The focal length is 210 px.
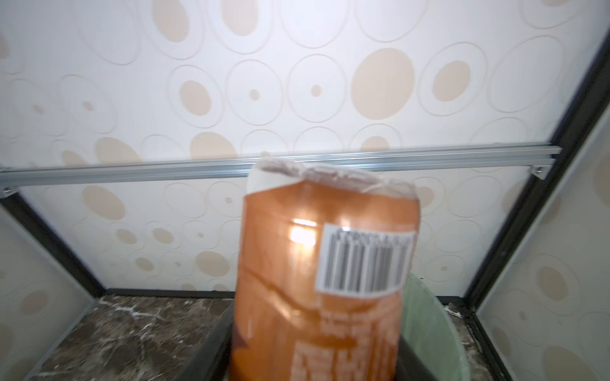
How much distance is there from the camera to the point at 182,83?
0.379m

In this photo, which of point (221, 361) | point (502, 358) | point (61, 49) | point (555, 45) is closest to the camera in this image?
point (221, 361)

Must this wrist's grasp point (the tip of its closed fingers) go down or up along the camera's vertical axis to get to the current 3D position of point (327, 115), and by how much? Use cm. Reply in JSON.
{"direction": "up", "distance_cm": 17.7}

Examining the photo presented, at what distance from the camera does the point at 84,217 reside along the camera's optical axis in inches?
22.93

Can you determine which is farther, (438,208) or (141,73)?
(438,208)

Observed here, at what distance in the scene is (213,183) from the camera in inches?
19.61

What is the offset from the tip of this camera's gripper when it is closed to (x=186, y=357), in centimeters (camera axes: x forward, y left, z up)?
(44.6, 29.9, -35.2)

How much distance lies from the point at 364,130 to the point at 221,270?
0.570 meters

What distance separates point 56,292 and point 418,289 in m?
0.984

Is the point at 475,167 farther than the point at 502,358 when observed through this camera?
No

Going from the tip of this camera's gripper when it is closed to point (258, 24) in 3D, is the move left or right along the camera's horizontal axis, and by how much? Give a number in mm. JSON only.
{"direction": "left", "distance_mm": 71}

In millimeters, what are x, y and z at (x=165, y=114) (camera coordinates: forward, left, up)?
(413, 271, 134)

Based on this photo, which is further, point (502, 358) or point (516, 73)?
point (502, 358)

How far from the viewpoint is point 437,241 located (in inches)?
21.14

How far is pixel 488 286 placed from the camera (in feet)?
1.836

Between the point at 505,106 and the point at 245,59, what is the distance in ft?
1.474

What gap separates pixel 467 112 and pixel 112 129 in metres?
0.686

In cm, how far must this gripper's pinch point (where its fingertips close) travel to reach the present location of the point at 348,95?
35.6

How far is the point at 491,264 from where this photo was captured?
52.7 centimetres

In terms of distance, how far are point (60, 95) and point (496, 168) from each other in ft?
2.828

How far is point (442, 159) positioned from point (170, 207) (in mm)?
626

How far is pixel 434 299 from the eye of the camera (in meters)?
0.330

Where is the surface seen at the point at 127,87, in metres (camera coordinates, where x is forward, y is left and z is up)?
(0.391, 0.325, 0.174)

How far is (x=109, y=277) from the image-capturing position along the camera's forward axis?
2.338ft

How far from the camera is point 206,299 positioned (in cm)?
66.6

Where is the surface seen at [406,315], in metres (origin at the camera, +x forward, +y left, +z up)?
(0.381, -0.182, -0.213)

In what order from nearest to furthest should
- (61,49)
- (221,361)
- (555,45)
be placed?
(221,361) < (555,45) < (61,49)
